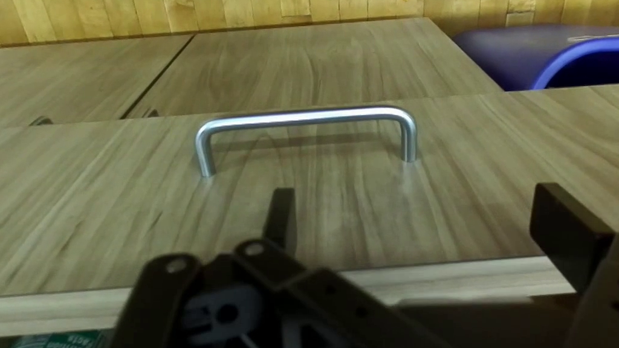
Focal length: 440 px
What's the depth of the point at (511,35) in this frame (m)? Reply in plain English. From the viewpoint of this photo, the point at (511,35) is 0.698 metres away.
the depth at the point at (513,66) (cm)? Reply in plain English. The depth of the point at (513,66) is 51.6 centimetres.
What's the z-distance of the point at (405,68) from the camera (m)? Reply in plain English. The point at (405,68) is at a depth of 0.571 metres.
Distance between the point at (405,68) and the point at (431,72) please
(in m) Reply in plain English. The point at (405,68) and the point at (431,72) sit about 0.036 metres from each other.
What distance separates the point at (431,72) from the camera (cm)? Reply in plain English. Looking through the camera, the point at (431,72) is about 55.3 centimetres away.
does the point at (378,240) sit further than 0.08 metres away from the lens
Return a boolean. true
